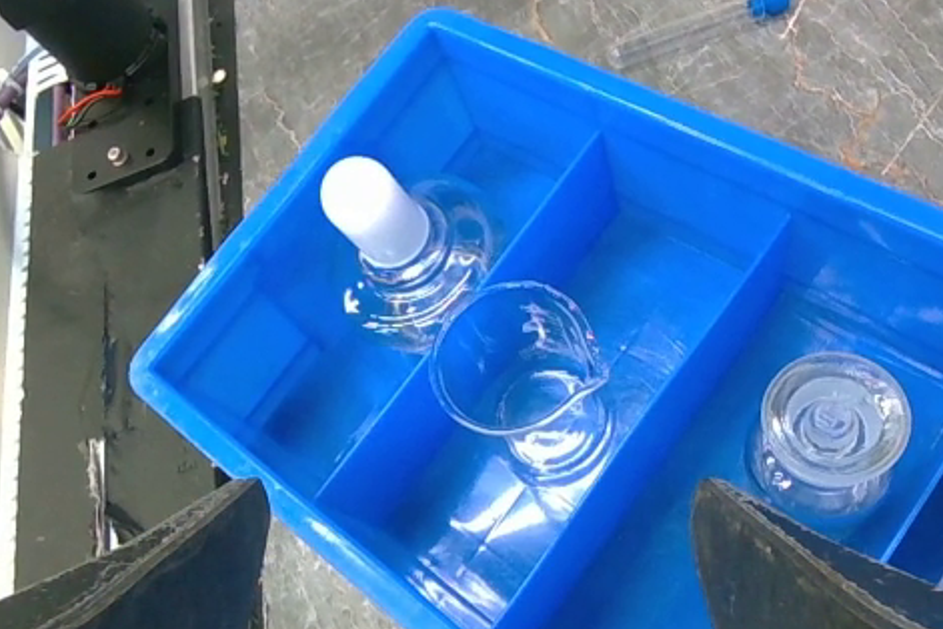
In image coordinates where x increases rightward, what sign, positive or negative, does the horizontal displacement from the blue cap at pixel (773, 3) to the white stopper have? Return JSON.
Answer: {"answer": "negative"}
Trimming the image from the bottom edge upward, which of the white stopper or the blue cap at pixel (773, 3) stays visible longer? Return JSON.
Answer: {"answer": "the blue cap"}
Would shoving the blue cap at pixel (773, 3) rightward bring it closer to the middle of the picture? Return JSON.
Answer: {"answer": "no"}
